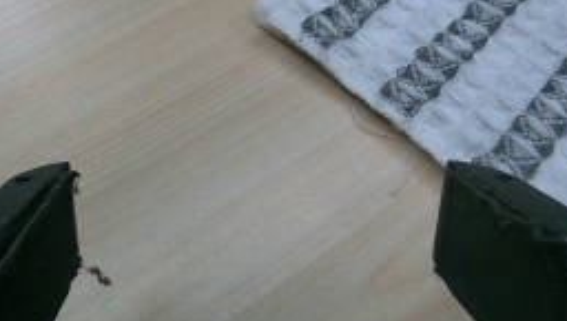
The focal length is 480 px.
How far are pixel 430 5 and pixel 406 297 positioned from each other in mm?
112

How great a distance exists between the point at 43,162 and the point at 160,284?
0.056 metres

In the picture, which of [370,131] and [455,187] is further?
[370,131]

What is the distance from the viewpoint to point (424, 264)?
0.446 ft

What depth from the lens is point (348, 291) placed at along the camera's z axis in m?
0.130

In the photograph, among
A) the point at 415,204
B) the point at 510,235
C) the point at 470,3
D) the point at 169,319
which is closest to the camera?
the point at 510,235

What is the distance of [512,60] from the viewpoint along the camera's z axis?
6.90 inches

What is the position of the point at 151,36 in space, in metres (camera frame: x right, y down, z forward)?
(-0.049, -0.046, 0.172)

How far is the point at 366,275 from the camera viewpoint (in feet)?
0.437

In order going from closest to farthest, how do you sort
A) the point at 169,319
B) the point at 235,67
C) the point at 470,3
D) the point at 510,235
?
the point at 510,235 < the point at 169,319 < the point at 235,67 < the point at 470,3

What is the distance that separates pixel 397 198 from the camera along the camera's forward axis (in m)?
0.146

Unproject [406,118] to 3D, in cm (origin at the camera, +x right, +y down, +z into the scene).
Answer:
(3.8, -1.4, 16.0)

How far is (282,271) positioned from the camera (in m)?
0.132

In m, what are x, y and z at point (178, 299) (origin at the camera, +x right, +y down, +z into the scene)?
(-0.028, 0.037, 0.125)

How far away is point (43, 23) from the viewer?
172 millimetres

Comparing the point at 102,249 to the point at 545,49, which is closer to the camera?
the point at 102,249

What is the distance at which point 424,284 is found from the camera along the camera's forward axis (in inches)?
5.24

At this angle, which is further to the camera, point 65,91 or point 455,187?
point 65,91

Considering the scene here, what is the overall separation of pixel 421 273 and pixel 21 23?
0.538 feet

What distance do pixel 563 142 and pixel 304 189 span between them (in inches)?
3.22

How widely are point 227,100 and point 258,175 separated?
0.030 metres

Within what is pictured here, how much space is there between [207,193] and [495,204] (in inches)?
3.20

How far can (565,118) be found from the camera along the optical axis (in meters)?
0.164
